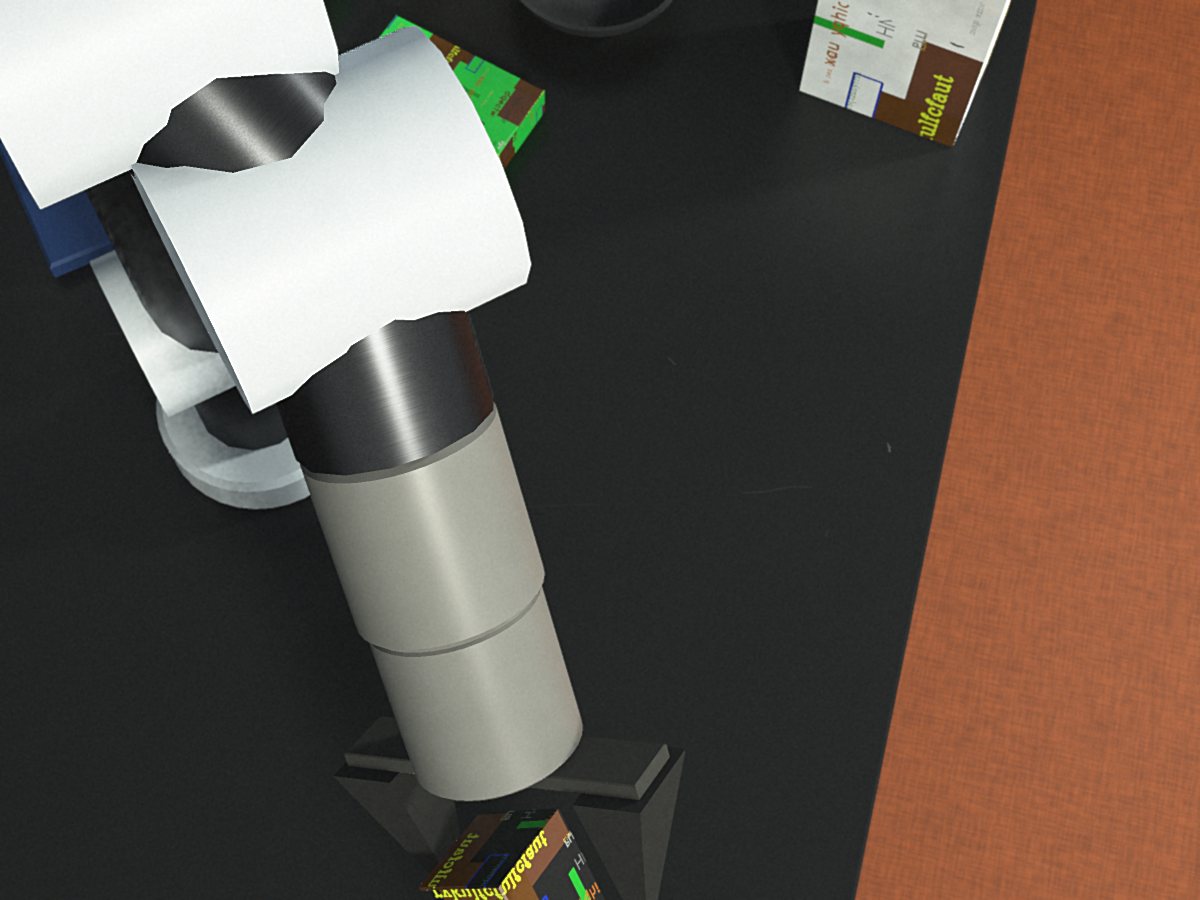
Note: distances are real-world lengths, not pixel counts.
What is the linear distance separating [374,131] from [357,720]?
526 mm

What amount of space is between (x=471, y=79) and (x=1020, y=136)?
108.0cm

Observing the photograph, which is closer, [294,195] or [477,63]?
[294,195]

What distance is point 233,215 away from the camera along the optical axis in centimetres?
48.0

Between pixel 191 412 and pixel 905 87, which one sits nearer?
pixel 191 412

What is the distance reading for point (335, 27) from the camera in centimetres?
112.4

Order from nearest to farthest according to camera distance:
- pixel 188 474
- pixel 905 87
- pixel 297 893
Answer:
pixel 297 893
pixel 188 474
pixel 905 87

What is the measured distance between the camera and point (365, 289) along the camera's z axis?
49.6cm

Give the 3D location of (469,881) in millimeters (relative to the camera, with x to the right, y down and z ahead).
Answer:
(-46, 151, 616)

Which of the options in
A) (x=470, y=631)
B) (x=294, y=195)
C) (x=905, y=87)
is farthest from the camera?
(x=905, y=87)

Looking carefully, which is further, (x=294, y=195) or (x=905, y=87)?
(x=905, y=87)

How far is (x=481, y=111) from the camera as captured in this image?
3.523 ft

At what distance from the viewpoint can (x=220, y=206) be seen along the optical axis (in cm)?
48.1

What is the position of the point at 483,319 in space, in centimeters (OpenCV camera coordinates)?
(-6.9, -7.8, 104.7)

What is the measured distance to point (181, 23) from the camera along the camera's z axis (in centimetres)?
46.1

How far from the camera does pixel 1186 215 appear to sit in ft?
6.439

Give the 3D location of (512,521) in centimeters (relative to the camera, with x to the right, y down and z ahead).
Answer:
(-2.8, 2.3, 55.4)

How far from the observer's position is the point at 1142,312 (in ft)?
6.286

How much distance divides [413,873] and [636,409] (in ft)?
0.960

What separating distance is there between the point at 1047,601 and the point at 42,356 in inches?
43.67

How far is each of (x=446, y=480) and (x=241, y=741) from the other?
467 mm

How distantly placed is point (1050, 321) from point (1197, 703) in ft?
1.432

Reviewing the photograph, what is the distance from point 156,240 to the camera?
0.631 m
